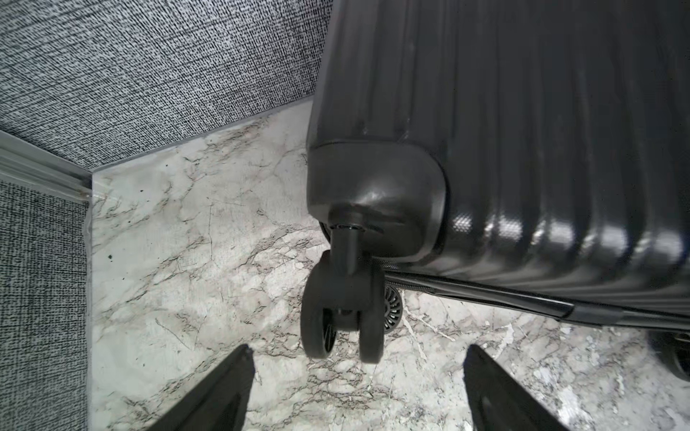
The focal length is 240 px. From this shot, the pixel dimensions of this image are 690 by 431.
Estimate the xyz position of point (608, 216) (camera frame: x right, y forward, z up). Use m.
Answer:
(0.106, 0.099, 0.001)

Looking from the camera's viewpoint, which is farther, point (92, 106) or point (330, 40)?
point (92, 106)

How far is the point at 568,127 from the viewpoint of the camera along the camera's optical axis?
0.110 m

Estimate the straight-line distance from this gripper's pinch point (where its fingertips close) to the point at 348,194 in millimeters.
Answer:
61

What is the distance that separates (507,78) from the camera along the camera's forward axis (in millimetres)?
116

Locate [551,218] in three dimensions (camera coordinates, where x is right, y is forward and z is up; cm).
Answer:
(8.3, 10.0, 0.1)

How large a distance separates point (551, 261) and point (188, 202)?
0.410m

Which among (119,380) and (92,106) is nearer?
(119,380)

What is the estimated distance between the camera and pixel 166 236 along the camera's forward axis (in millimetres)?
340

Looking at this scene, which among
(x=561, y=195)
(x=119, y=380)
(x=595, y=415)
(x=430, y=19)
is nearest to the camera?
(x=561, y=195)

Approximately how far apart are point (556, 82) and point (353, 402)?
0.319 m

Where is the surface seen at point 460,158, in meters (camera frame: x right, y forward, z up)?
(0.048, 0.107, 0.025)

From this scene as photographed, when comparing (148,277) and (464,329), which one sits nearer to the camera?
(464,329)

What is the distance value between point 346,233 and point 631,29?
0.173 meters

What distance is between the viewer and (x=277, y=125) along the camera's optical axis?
37.4 centimetres

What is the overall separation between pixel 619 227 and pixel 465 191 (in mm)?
62

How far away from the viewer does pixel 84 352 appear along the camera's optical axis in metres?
0.344

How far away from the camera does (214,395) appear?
7.0cm

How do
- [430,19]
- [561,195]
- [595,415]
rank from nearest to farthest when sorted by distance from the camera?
1. [561,195]
2. [430,19]
3. [595,415]

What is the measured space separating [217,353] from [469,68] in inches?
14.35

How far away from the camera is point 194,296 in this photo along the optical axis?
1.039ft

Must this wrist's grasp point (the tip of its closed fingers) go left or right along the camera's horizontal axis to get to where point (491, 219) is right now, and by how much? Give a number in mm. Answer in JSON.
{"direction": "right", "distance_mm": 58}

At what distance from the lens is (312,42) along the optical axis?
1.130 feet

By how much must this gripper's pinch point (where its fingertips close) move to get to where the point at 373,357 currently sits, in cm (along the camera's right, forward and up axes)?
(1.0, 1.3, -0.8)

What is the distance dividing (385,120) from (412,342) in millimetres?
258

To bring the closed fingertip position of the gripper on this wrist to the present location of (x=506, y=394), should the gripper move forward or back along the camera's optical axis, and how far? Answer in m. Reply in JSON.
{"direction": "back", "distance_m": 0.027}

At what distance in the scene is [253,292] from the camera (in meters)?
0.313
